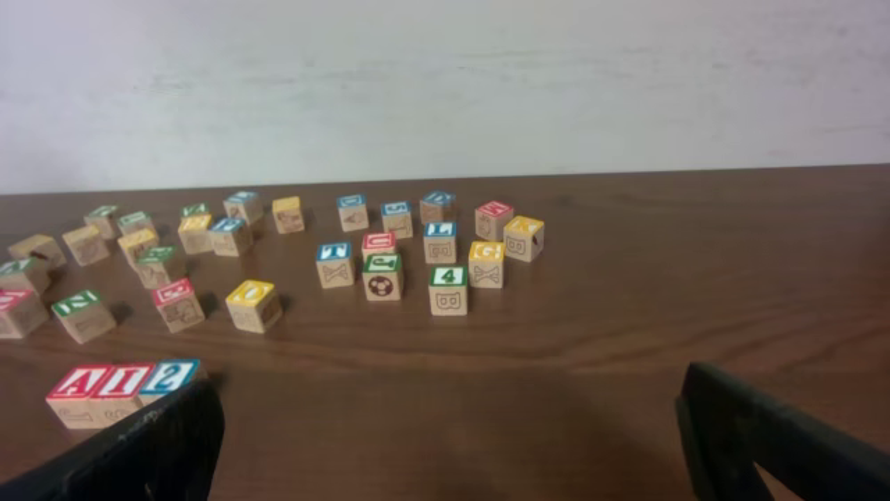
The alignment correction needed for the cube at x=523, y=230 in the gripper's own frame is 7.6 cm to the right and 9.1 cm down.
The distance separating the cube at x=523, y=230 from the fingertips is 34.6 cm.
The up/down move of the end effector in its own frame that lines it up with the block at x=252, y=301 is 11.7 cm down.
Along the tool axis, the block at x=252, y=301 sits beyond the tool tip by 23.7 cm.
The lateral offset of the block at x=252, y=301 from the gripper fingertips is 15.2 cm to the left.
